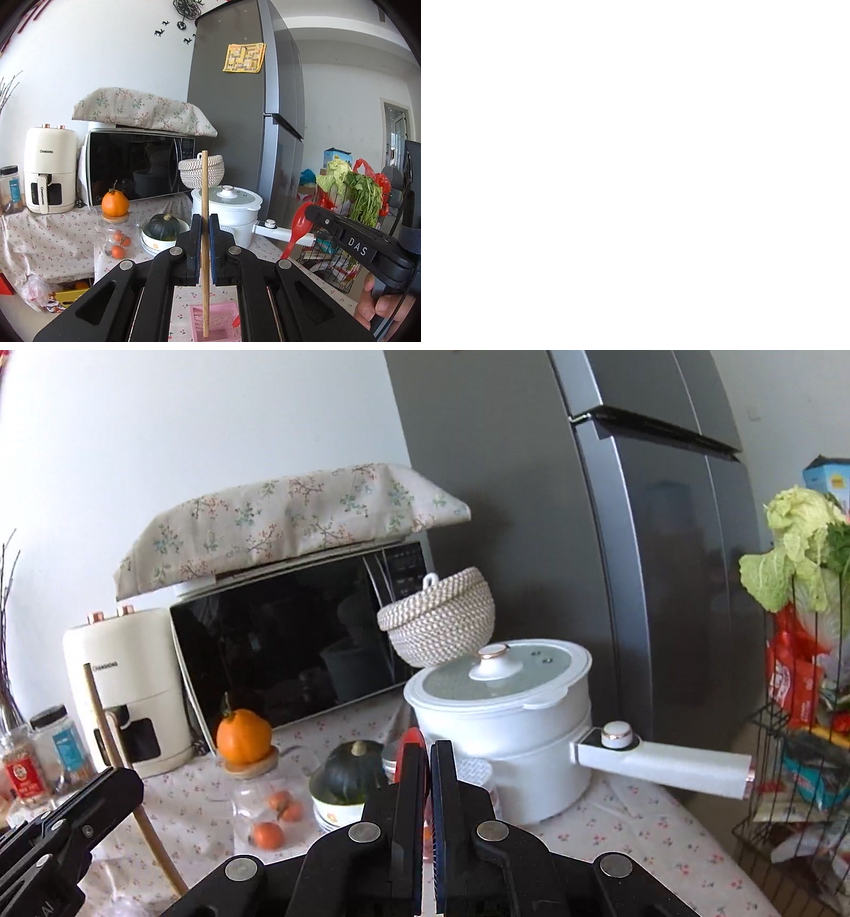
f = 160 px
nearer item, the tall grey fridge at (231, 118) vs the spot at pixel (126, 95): the spot at pixel (126, 95)
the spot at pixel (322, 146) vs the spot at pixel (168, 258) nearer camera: the spot at pixel (168, 258)
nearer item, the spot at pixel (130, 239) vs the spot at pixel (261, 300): the spot at pixel (261, 300)
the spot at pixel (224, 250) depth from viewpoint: 8 cm
